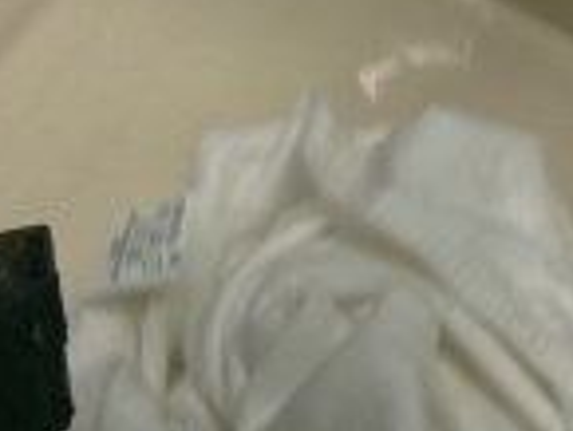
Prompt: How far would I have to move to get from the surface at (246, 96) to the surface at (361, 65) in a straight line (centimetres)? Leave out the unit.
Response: 3.1

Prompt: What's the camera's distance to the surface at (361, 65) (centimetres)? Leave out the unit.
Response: 22.0

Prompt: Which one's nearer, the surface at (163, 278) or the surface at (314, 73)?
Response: surface at (163, 278)

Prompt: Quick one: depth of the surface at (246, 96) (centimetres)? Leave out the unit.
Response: 22.6

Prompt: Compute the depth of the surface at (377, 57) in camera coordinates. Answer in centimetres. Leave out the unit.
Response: 22.0

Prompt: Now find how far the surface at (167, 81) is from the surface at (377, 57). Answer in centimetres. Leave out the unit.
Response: 5.6

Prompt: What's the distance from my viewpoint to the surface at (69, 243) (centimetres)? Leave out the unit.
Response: 22.6

